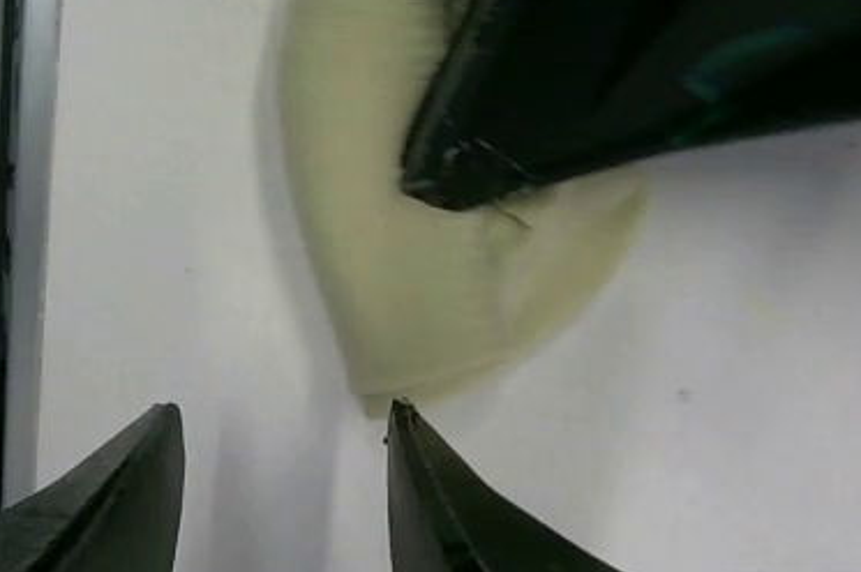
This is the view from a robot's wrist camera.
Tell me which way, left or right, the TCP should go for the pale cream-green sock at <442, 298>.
right
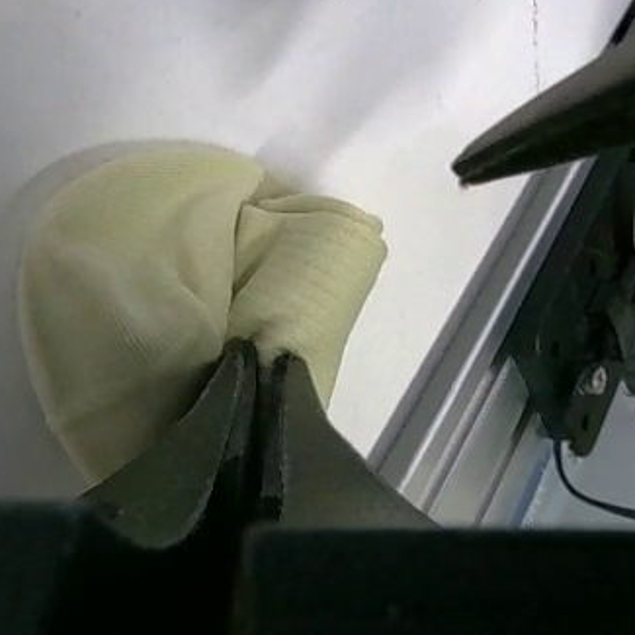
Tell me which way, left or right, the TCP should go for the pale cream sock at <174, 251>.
left
